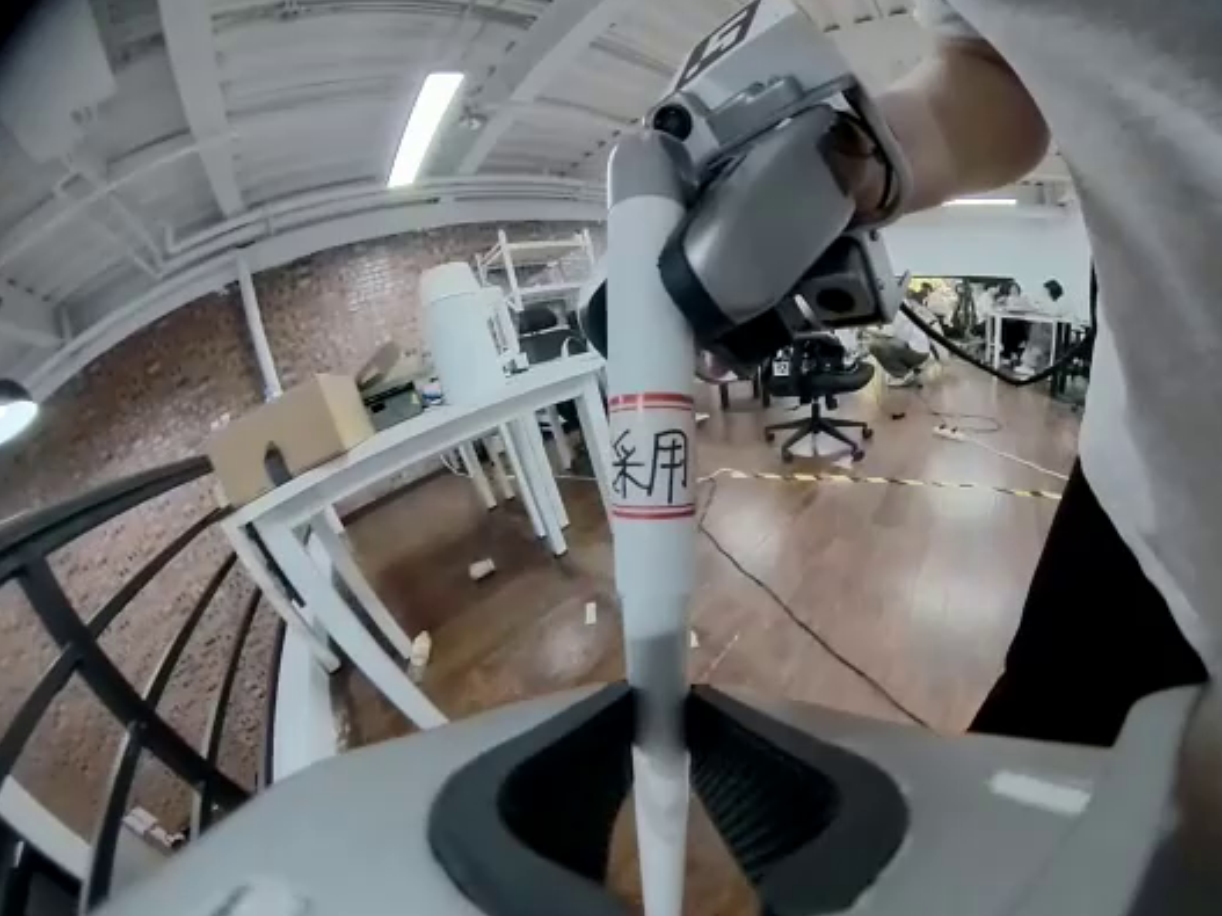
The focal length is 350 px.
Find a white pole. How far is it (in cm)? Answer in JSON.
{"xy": [652, 355], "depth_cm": 8.2}
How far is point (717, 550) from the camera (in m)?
1.375
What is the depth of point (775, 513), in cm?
152.1
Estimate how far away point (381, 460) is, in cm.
56.3
